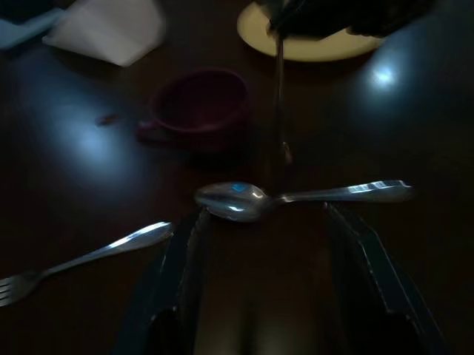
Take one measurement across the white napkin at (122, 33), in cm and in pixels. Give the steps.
Physical size ≈ 17.3 cm
Edge pixels: (48, 33), (164, 33)
Apparent size = 164 − 48 = 116 px
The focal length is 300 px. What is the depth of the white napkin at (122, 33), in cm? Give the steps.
Depth = focal length × physical size ÷ apparent size = 300 × 17.3 ÷ 116 = 44.7 cm
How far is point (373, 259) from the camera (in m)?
0.075
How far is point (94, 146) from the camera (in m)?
0.339
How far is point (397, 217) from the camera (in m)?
0.239
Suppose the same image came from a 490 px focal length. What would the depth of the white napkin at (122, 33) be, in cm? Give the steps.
Depth = focal length × physical size ÷ apparent size = 490 × 17.3 ÷ 116 = 73.1 cm
